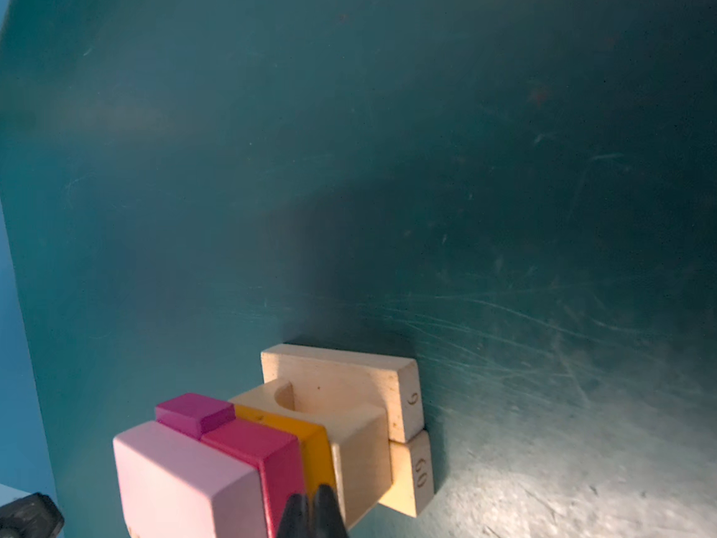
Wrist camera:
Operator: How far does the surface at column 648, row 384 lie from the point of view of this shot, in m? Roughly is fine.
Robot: 0.12 m.
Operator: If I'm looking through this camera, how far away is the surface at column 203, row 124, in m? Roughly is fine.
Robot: 0.22 m.
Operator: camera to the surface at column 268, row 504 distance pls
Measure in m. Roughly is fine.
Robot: 0.10 m.
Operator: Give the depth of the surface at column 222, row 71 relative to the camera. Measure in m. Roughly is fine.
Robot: 0.21 m.
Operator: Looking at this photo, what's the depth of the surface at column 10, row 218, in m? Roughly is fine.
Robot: 0.52 m.
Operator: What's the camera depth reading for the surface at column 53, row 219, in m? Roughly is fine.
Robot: 0.40 m.
